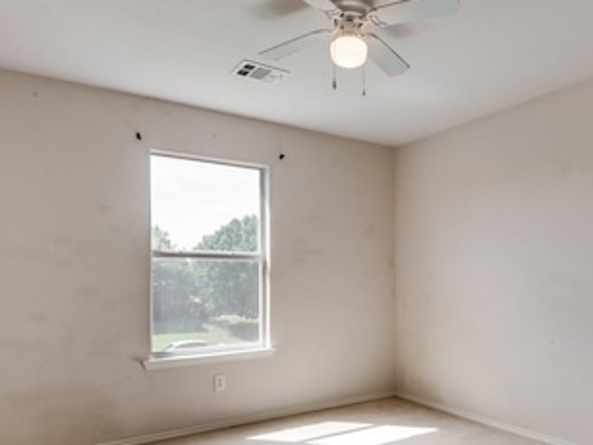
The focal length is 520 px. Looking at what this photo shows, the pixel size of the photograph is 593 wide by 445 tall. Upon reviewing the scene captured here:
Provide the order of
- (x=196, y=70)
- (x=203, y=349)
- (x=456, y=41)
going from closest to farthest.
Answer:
(x=456, y=41)
(x=196, y=70)
(x=203, y=349)

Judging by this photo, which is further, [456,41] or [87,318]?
[87,318]

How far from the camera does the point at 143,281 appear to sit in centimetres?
385

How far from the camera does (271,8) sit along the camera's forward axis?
264 cm

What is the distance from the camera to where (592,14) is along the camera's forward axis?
2.46 meters

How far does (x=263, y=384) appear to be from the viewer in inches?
164

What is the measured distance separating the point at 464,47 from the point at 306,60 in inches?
36.0

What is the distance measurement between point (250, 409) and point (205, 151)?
6.62 ft

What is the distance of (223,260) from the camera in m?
4.20

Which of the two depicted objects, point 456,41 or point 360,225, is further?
point 360,225

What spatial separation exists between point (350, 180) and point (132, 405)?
2.53m

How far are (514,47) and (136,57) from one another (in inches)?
84.6

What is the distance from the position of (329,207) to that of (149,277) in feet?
5.23

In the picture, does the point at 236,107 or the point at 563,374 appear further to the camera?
the point at 236,107

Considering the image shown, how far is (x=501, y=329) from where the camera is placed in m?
3.70

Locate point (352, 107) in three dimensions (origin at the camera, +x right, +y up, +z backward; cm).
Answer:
(44, 84, -396)

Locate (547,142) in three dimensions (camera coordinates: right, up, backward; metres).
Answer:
(1.75, 0.56, -3.45)

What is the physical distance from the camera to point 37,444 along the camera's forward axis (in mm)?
3440

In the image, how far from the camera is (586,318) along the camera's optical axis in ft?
10.0

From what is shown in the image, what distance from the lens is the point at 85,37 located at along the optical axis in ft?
10.1

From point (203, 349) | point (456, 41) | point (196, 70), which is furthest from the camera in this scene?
point (203, 349)

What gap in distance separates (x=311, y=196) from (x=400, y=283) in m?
1.19

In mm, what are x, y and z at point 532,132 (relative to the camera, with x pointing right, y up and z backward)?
(1693, 640, -3584)
